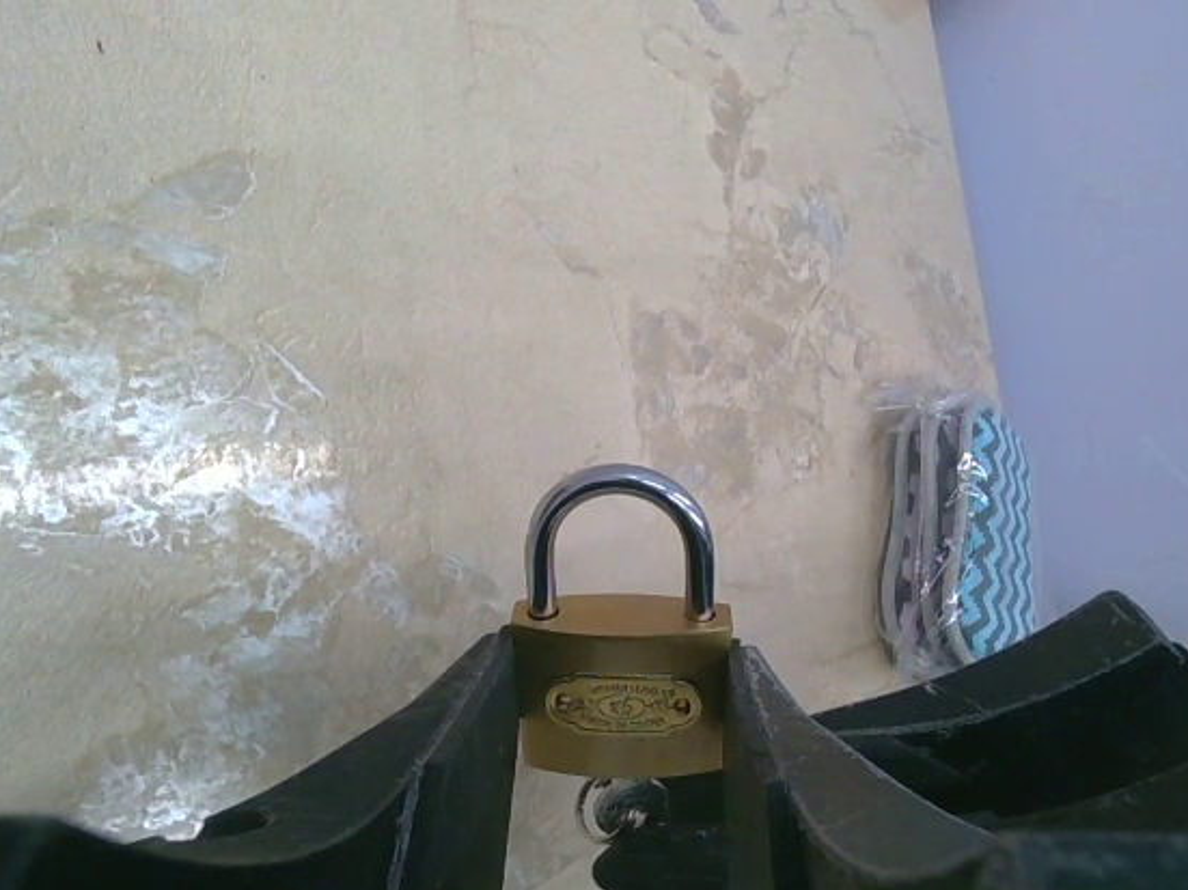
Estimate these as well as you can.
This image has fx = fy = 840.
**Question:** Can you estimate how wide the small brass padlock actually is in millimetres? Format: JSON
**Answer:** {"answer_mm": 36}

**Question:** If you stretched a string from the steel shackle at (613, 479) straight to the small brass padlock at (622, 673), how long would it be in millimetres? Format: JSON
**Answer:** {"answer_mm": 32}

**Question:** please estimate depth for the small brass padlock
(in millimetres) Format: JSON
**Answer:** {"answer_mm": 140}

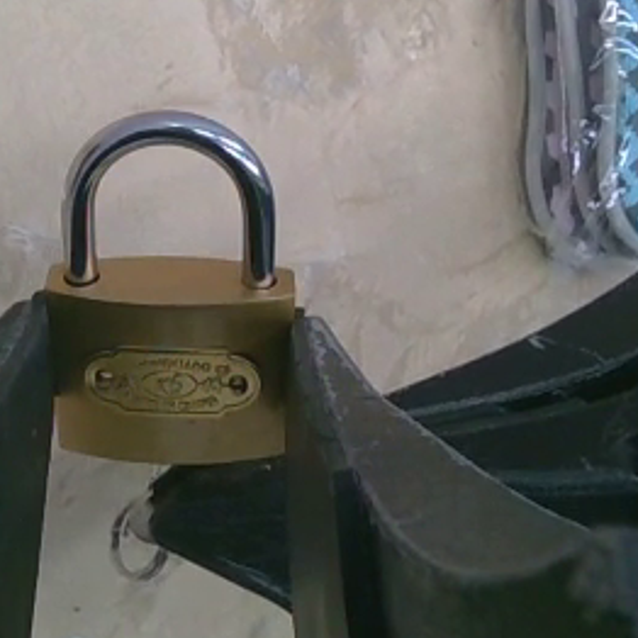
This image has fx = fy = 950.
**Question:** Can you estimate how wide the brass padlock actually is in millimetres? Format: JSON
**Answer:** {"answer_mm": 36}

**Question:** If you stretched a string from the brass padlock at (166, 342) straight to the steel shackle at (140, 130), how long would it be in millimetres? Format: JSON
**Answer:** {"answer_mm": 32}

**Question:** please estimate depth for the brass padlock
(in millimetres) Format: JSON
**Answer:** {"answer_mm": 140}

